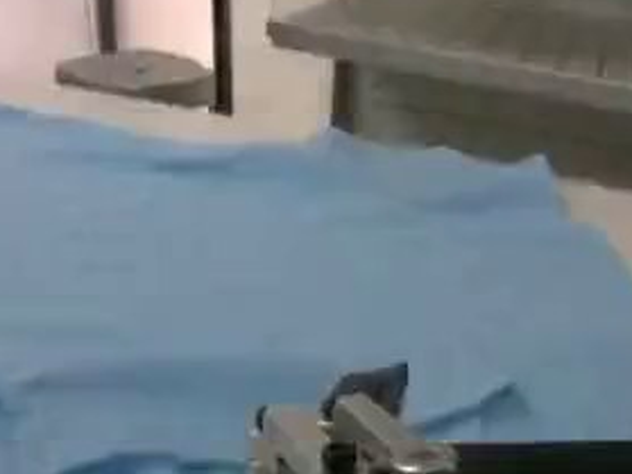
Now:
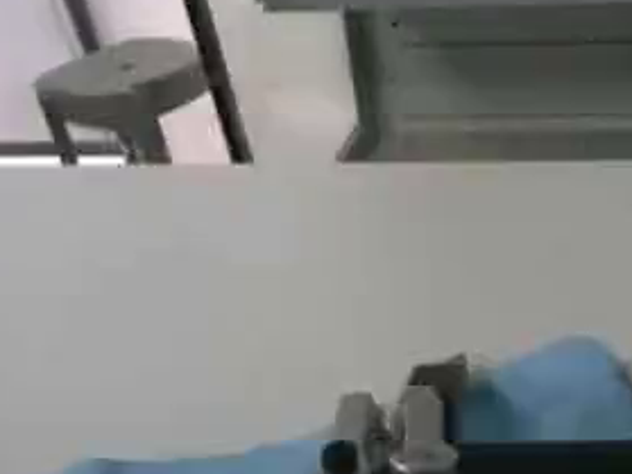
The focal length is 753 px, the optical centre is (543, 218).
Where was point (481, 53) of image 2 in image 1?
[443, 123]
